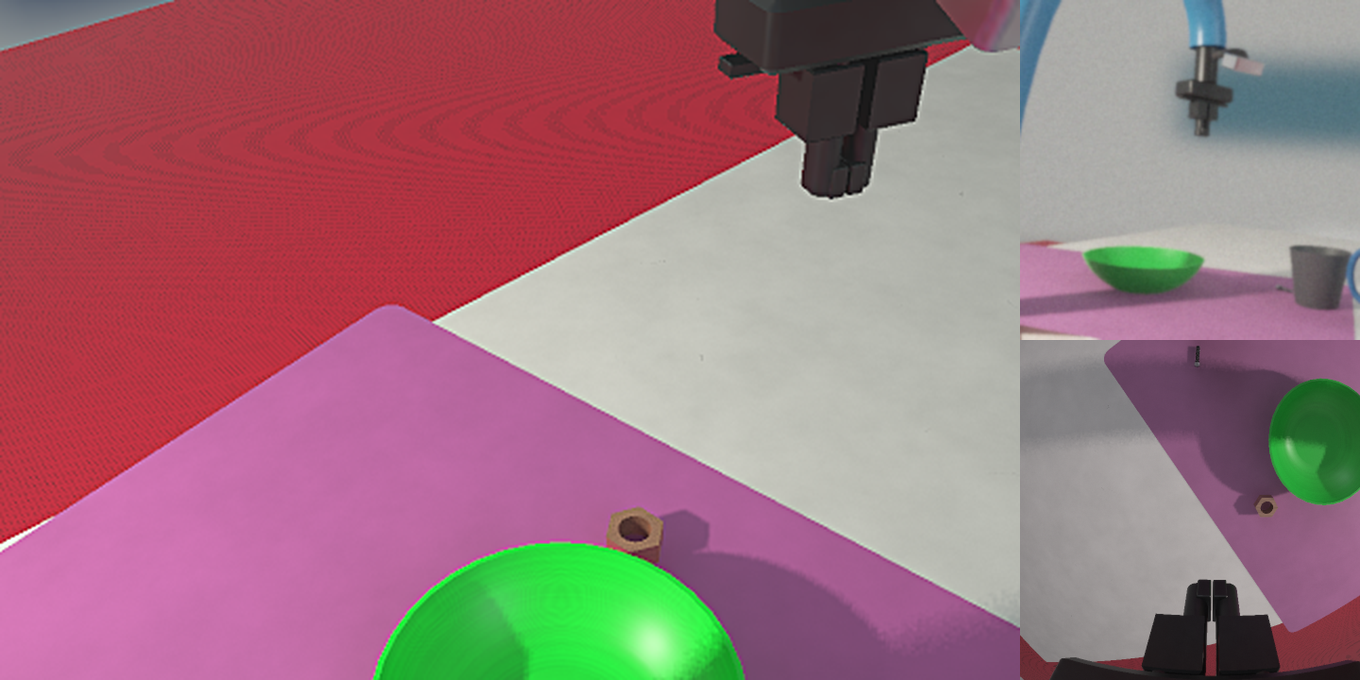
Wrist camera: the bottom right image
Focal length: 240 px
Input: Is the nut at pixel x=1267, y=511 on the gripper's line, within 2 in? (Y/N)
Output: N
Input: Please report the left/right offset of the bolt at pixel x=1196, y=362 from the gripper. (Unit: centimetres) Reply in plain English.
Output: Laterally, the bolt at pixel x=1196, y=362 lies away from the gripper tips by 2.3 cm left.
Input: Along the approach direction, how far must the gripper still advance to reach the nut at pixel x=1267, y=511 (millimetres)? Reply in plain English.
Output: The remaining forward travel before the fingers are even with the nut at pixel x=1267, y=511 is 239 mm.
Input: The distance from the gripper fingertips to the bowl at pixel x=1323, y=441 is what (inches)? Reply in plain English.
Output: The straight-line distance between the gripper tips and the bowl at pixel x=1323, y=441 is 12.4 in.
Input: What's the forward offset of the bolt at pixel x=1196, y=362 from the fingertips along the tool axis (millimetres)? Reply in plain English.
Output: The along-axis distance from the fingertips to the bolt at pixel x=1196, y=362 works out to 242 mm.
